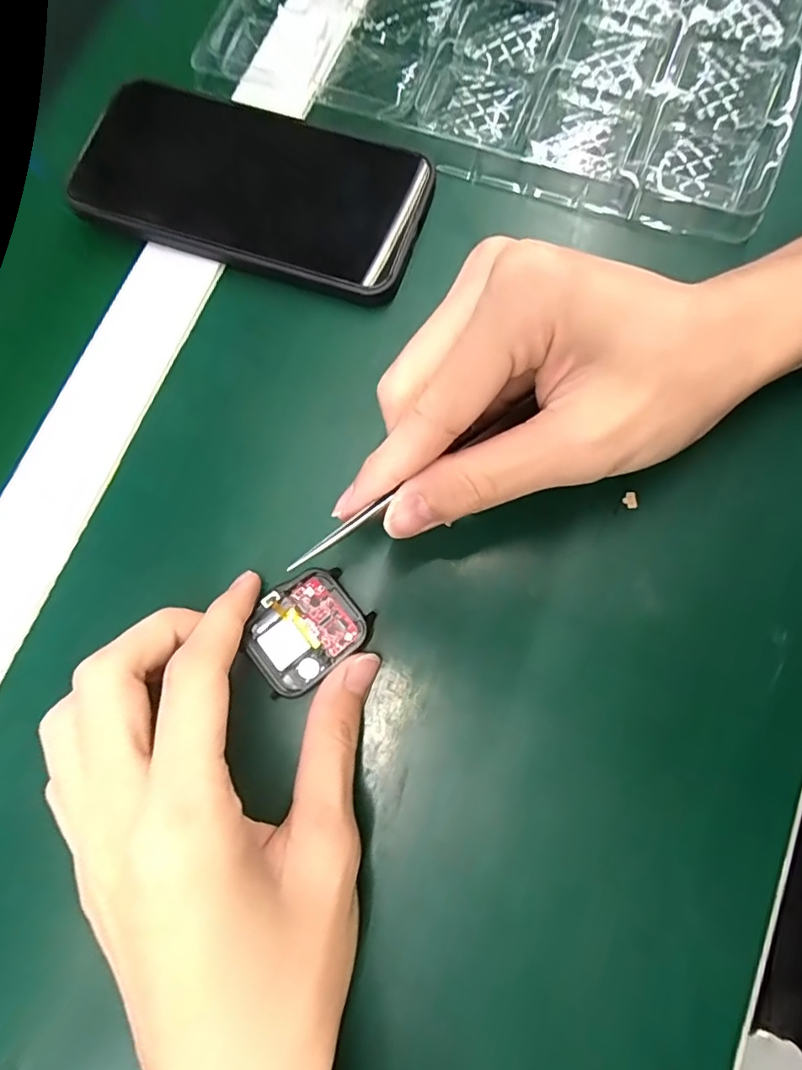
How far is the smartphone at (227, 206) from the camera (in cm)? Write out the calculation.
Edges: (84, 143), (416, 239)
True span parallel to the image plane ≈ 16.0 cm
Apparent span = √((416 − 84)² + (239 − 143)²) = 346 px
Focal length ≈ 540 px
Distance = focal length × true span / apparent span = 540 × 16.0 / 346 = 25.0 cm
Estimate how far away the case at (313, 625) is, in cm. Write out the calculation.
Edges: (256, 668), (351, 597)
True span parallel to the image plane ≈ 4.5 cm
Apparent span = √((351 − 256)² + (668 − 597)²) = 119 px
Distance = focal length × true span / apparent span = 540 × 4.5 / 119 = 20.4 cm
